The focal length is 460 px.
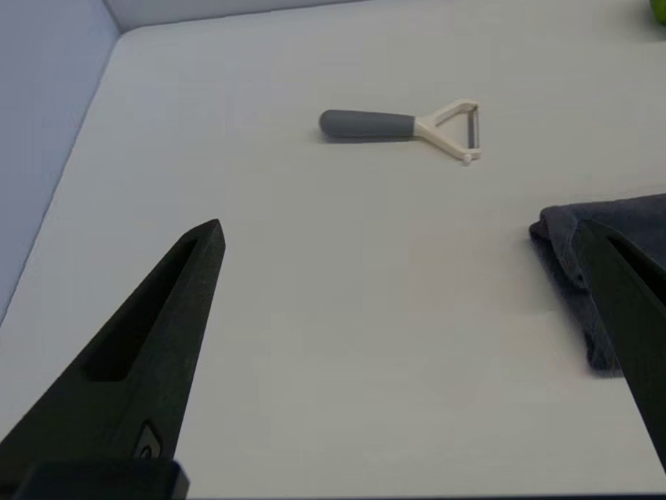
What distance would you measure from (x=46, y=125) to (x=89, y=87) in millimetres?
91

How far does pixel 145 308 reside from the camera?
91mm

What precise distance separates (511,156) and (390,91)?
138 mm

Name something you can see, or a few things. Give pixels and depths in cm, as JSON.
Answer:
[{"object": "desk", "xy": [334, 313], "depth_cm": 33.5}, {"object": "peeler", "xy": [401, 127], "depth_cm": 40.4}]

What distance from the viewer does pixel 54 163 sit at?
1.483ft

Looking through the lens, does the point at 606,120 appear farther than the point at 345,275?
Yes

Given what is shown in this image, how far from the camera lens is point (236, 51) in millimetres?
522

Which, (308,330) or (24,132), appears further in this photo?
(24,132)

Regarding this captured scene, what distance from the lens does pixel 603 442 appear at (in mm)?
260

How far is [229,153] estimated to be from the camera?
43.9 centimetres

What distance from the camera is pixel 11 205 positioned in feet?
1.303

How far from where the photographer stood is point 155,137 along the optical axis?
46.7 centimetres

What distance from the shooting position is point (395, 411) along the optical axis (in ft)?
0.957

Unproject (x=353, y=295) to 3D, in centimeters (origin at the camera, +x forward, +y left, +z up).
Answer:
(34.0, -1.5, -3.3)

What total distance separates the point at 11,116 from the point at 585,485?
504 millimetres

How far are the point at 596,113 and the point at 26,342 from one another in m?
0.505

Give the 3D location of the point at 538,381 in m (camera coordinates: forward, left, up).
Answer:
(0.285, -0.132, -0.085)
